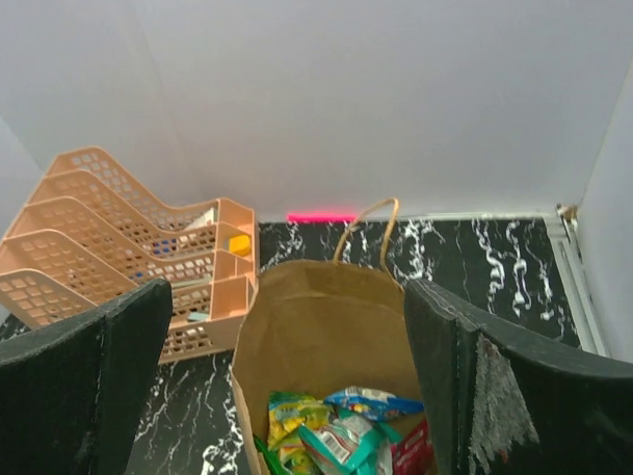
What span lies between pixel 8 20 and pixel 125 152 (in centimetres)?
30.0

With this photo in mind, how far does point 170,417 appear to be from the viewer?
2.086 feet

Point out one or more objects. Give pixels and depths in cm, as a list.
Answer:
- snacks (341, 433): 47.3 cm
- paper bag (321, 309): 46.8 cm

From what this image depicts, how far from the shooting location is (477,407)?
0.09 meters

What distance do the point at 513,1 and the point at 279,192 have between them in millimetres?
541

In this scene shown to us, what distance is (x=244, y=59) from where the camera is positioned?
2.341 ft

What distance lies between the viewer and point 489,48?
632mm

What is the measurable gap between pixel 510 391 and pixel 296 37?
0.70m

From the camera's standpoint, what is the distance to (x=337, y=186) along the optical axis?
2.833 feet

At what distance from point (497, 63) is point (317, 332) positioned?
50.4 cm

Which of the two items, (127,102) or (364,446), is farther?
(127,102)

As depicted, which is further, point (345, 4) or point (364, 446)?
point (345, 4)

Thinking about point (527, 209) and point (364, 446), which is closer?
point (364, 446)

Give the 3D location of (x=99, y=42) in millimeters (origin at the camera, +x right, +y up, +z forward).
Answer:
(-398, 358, 737)

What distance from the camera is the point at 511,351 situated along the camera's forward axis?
0.08m

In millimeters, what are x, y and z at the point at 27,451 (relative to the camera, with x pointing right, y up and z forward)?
(-50, -37, 69)

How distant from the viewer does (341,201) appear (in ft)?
2.91

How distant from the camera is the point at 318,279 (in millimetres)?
443
